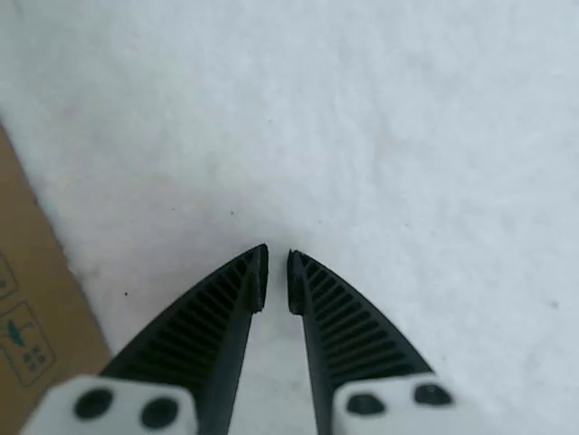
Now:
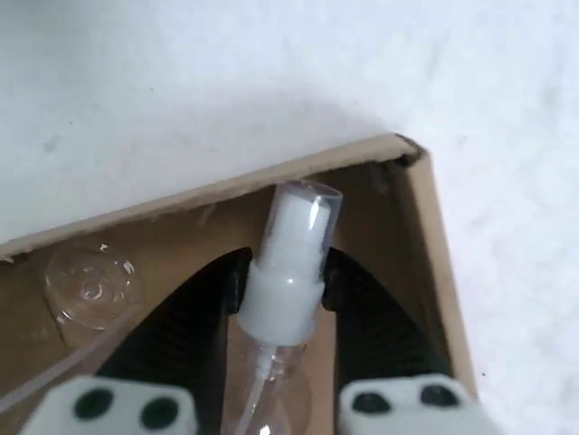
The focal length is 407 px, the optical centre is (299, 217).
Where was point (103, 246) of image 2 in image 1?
out of view
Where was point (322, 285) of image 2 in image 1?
moved
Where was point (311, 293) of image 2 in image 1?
out of view
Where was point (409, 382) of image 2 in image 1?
on the gripper
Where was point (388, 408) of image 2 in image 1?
on the gripper
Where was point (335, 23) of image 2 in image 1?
out of view
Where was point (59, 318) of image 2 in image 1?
out of view
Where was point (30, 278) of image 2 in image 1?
out of view
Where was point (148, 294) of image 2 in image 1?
out of view
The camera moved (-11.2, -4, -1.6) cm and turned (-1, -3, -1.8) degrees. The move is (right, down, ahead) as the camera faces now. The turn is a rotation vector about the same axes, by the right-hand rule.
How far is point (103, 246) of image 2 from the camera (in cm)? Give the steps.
In image 1: out of view, so can't triangulate
Depth ≈ 16.2 cm
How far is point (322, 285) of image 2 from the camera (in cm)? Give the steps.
In image 1: it moved, so can't triangulate
Depth ≈ 12.8 cm
